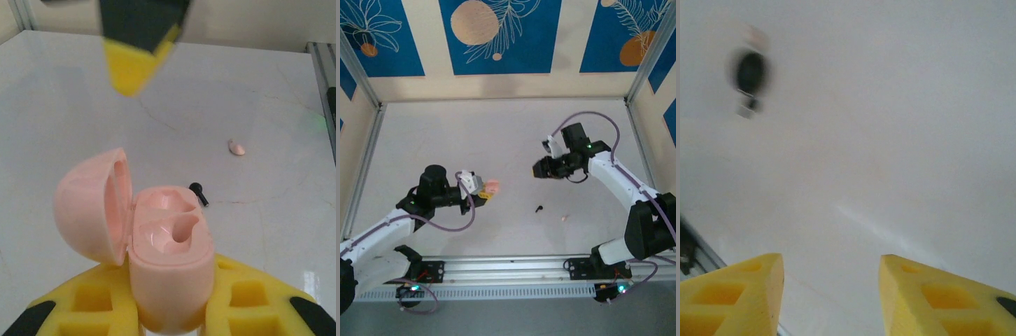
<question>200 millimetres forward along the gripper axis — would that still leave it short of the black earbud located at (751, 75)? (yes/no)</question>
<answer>yes</answer>
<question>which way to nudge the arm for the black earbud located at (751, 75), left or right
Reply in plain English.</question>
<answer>It's left for the black earbud located at (751, 75).</answer>
